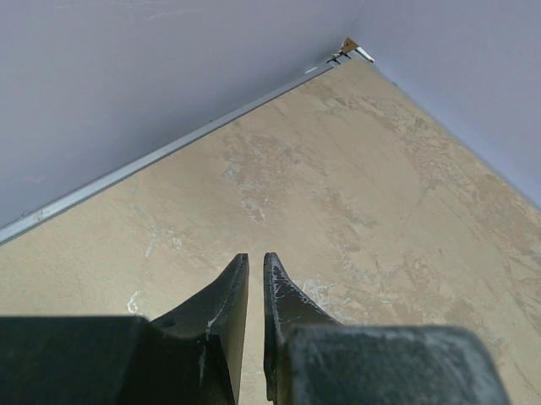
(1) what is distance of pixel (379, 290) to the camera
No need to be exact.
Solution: Estimated at 34 cm.
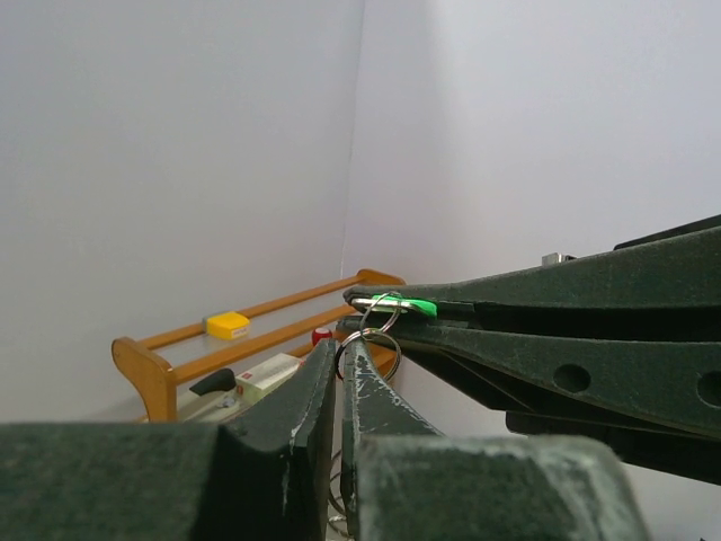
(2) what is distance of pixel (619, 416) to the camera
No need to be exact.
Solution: Estimated at 13 cm.
